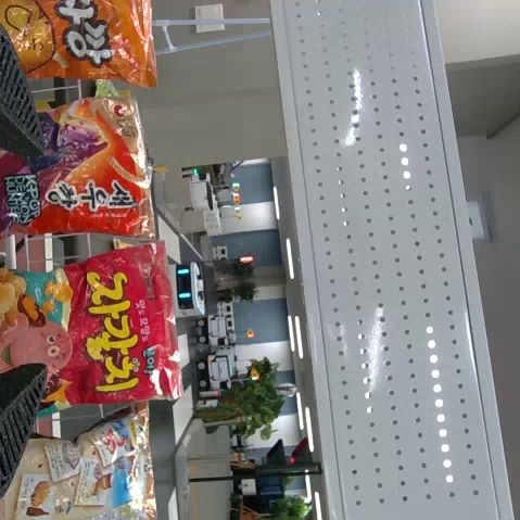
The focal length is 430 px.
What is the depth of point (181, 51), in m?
1.778
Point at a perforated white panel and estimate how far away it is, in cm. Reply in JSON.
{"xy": [383, 261], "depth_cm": 47.4}
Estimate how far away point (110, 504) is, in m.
0.409
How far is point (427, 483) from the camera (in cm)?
44.2
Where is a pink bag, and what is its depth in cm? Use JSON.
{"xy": [116, 325], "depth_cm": 43.4}
